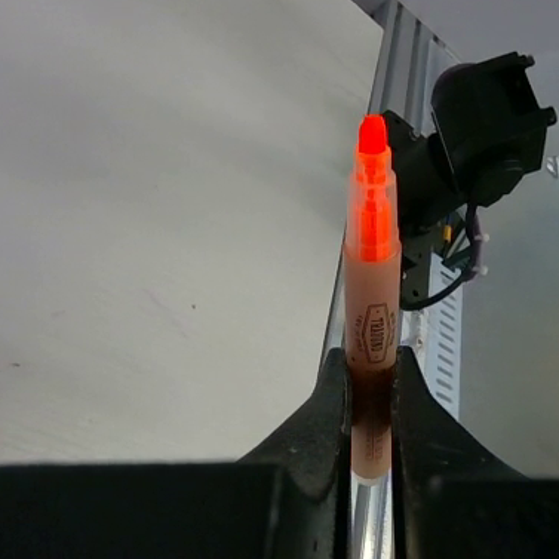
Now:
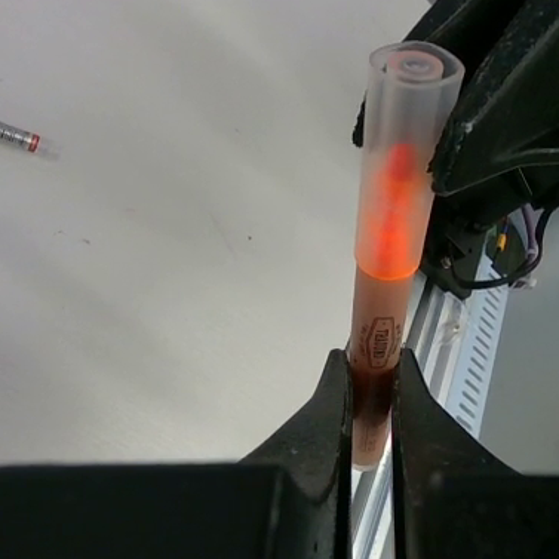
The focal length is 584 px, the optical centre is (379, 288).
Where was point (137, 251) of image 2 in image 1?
[74, 358]
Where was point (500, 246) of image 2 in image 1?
[447, 239]
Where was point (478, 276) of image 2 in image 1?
[431, 281]
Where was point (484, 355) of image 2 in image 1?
[449, 360]
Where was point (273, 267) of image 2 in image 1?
[224, 331]
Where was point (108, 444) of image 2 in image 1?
out of view
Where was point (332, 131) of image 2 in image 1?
[258, 159]
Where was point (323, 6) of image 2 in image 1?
[223, 15]
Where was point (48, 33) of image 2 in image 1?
out of view
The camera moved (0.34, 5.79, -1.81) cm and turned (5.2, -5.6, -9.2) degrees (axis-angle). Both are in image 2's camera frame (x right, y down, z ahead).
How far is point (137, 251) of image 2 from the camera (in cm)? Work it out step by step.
Match in image 1: (74, 358)
Lens distortion: small
Without the rotation = (74, 358) rotated by (-5.2, 5.6, 9.2) degrees = (129, 364)
Shift in y = 364 - 251 = 113 px
Pixels from centre = 364 - 288 = 76 px
Depth = (focal length · move down - pixels from centre · move ahead) / shift = (584 · 5.79 - 76 · (-1.81)) / 113 = (3381.36 - (-137.56)) / 113 = 3518.92 / 113 = 31.1 cm
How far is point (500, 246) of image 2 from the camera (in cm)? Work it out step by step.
Match in image 1: (447, 239)
Lens distortion: small
Without the rotation = (447, 239) rotated by (-5.2, 5.6, 9.2) degrees = (508, 308)
Shift in y = 308 - 246 = 62 px
Pixels from centre = 308 - 288 = 20 px
Depth = (focal length · move down - pixels from centre · move ahead) / shift = (584 · 5.79 - 20 · (-1.81)) / 62 = (3381.36 - (-36.2)) / 62 = 3417.56 / 62 = 55.1 cm
